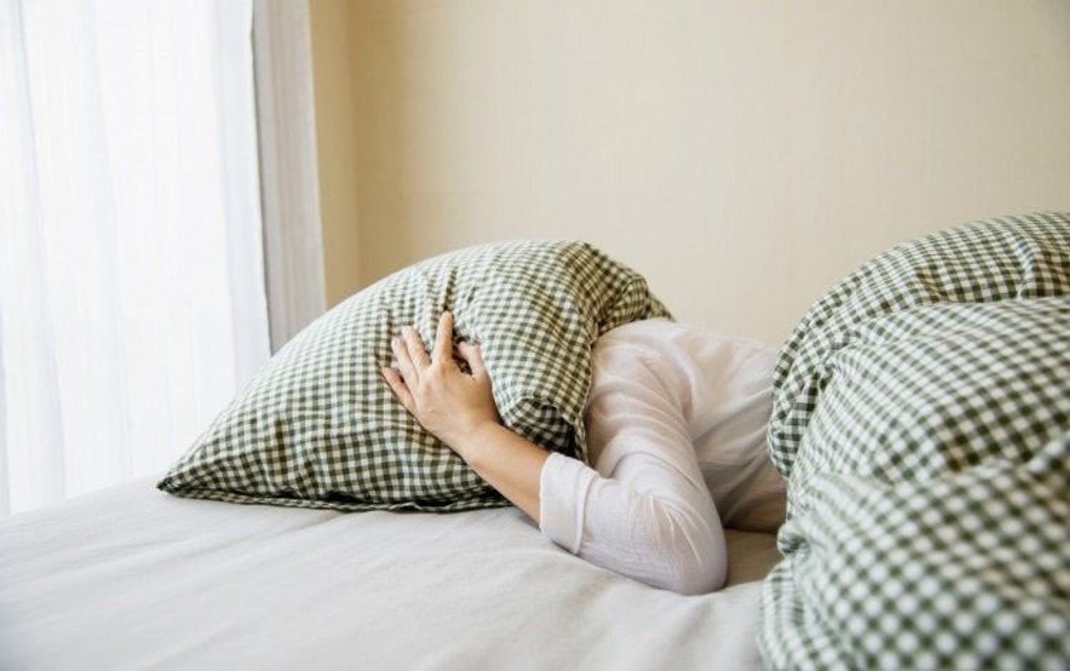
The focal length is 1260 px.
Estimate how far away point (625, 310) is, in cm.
156.4
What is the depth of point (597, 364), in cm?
142.2
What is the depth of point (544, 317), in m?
1.400
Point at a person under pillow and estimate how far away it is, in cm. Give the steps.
Position in the image: (622, 446)
Opposite edges: (385, 380), (759, 483)
Apparent size = sqrt((759 - 385)^2 + (483 - 380)^2) = 388 px
Actual size ≈ 41.1 cm
Distance from the camera = focal length * actual size / apparent size = 1260 * 41.1 / 388 = 133.5 cm
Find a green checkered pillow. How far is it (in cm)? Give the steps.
Position in the image: (364, 421)
Opposite edges: (163, 490), (642, 280)
Apparent size = sqrt((642 - 163)^2 + (490 - 280)^2) = 523 px
Actual size ≈ 58.3 cm
Distance from the camera = focal length * actual size / apparent size = 1260 * 58.3 / 523 = 140.5 cm
